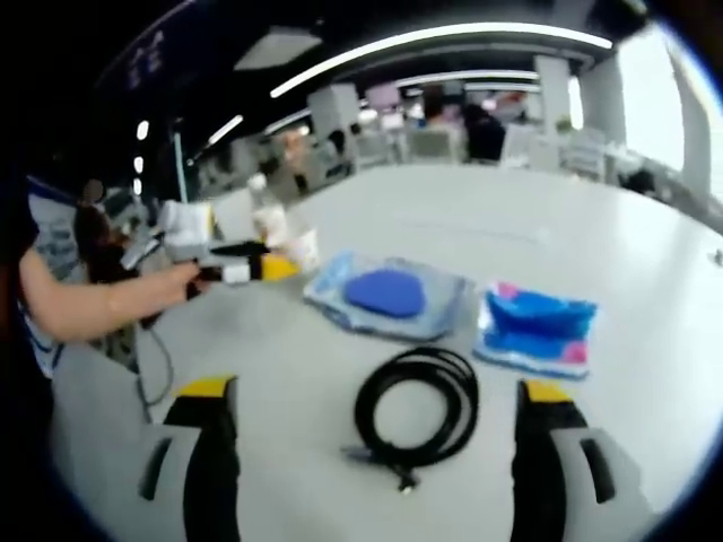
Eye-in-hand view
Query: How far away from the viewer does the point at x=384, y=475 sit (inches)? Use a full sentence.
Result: The point at x=384, y=475 has a depth from the camera of 5.3 inches.
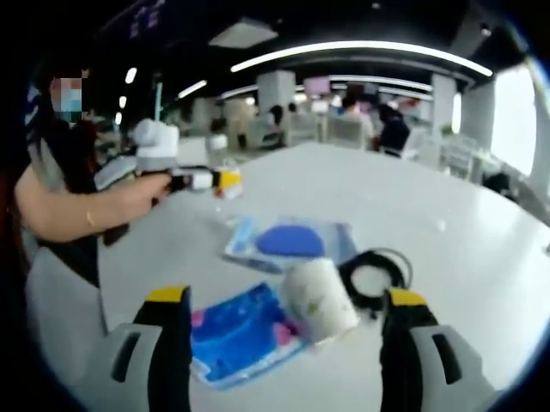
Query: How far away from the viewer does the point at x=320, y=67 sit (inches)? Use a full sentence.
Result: The point at x=320, y=67 has a depth from the camera of 154.8 inches.
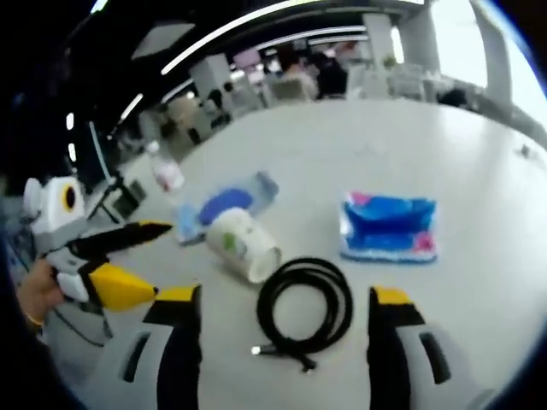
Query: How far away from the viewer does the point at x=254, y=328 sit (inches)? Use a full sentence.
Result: The point at x=254, y=328 has a depth from the camera of 6.8 inches.
